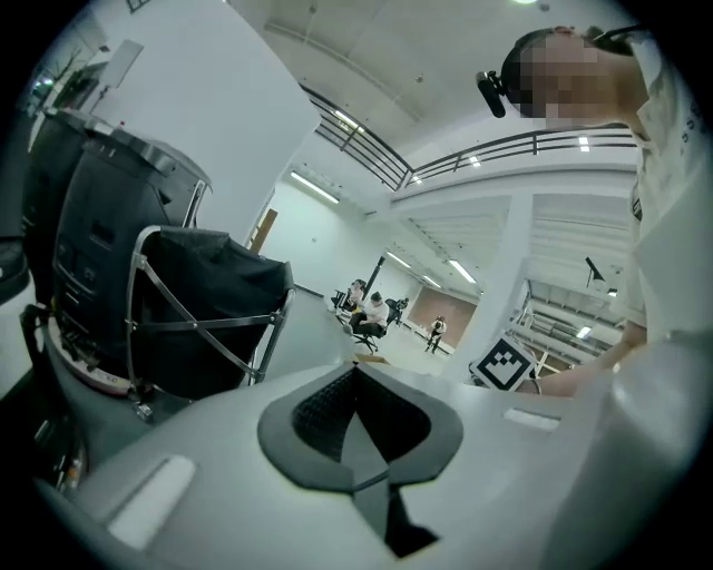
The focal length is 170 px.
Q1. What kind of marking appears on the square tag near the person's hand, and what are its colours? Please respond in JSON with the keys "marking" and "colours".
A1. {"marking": "blocky square fiducial pattern", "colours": ["black", "white"]}

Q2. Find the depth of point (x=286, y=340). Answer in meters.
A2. Around 1.64 m.

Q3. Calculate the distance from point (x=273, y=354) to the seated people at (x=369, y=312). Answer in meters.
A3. Around 2.08 m.

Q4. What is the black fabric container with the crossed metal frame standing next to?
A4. Large black equipment

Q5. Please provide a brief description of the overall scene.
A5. The photograph is a wide, fisheye view of a bright indoor space with white walls, ceiling lights and a railed upper level. A person wearing a light-coloured top and a head-mounted device stands close to the camera on the right, while other people are visible in the background. Large black equipment and a black fabric container on a folding metal frame occupy the left side.

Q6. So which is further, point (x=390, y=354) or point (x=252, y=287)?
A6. Point (x=390, y=354).

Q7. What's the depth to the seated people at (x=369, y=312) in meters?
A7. Around 3.16 m.

